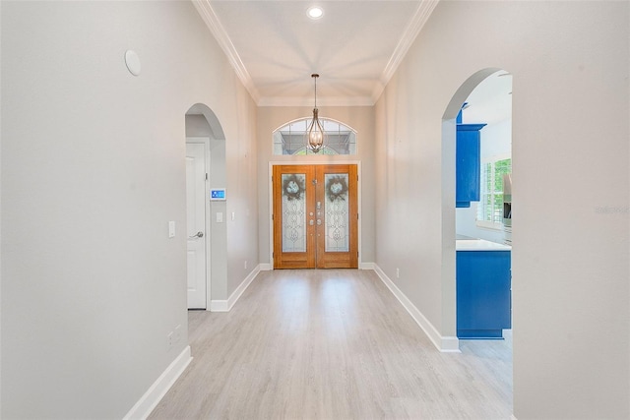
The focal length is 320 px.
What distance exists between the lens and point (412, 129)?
362 centimetres

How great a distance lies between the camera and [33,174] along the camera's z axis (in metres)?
1.22

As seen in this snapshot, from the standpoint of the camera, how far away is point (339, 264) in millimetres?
6203

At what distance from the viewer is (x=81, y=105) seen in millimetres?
1476

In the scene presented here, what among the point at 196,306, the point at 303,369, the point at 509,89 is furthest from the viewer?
the point at 509,89

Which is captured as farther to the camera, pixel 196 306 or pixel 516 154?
pixel 196 306

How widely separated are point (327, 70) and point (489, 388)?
13.8ft

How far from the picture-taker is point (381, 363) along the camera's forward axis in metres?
2.64

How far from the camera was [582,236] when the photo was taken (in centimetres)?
136

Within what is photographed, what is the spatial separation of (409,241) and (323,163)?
2858mm

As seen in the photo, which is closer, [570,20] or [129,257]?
[570,20]

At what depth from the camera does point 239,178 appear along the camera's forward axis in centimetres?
465

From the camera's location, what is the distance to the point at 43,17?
128cm

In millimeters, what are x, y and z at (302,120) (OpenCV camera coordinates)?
(-239, -1742, 6145)

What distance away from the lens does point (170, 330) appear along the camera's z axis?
7.88 feet

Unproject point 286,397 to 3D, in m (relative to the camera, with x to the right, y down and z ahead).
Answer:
(-0.20, 1.31, 2.20)

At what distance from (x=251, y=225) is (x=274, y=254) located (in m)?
0.99

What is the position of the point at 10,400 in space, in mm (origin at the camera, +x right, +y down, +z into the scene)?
(-1098, 688, 1139)

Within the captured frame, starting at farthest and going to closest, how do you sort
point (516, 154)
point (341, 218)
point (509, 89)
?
point (341, 218), point (509, 89), point (516, 154)

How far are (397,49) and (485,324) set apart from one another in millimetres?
3262

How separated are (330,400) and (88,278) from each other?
1.67 m

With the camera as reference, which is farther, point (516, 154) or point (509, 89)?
point (509, 89)

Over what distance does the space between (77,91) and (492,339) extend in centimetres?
373
